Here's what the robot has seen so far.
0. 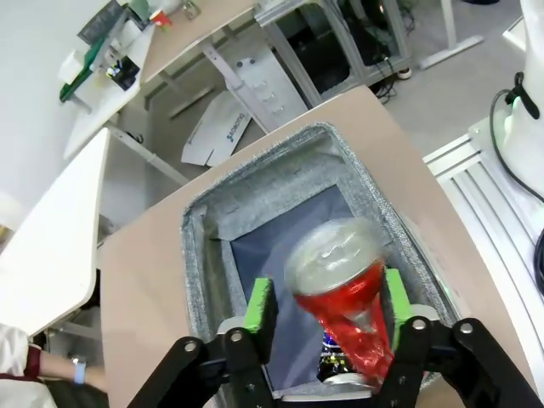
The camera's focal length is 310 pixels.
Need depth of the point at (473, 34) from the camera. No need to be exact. 1.4 metres
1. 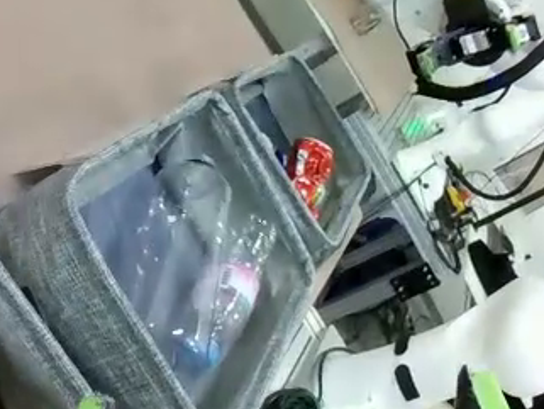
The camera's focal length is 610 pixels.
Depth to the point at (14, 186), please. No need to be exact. 0.5 metres
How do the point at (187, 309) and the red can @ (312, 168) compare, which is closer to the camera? The point at (187, 309)
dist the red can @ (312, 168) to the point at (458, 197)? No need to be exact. 1.5 metres
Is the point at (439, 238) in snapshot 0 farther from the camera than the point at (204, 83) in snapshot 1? Nope
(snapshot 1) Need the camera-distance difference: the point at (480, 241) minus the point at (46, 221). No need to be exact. 1.8 metres
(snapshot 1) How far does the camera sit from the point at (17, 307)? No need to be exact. 0.3 metres
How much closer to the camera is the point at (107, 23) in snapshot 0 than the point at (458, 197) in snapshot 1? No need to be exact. 0.7 metres
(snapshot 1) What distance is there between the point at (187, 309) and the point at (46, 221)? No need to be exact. 0.2 metres
